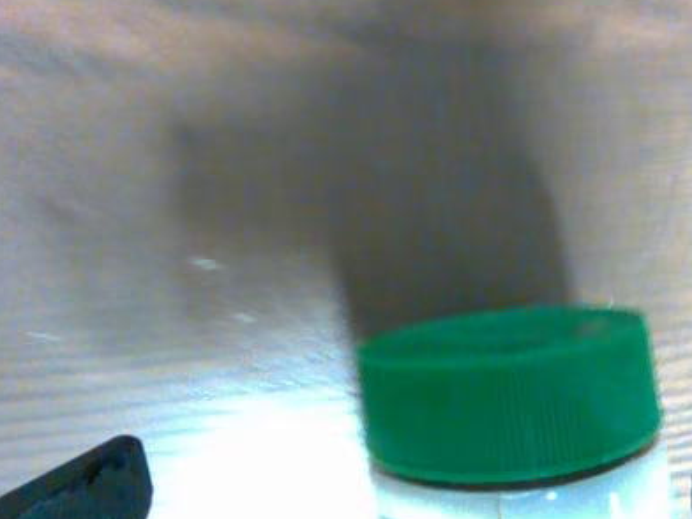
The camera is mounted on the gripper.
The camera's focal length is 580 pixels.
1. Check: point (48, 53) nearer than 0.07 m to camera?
No
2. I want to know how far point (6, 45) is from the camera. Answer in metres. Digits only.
0.158
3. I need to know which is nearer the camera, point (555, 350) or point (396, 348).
point (555, 350)
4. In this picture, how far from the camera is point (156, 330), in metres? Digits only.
0.160
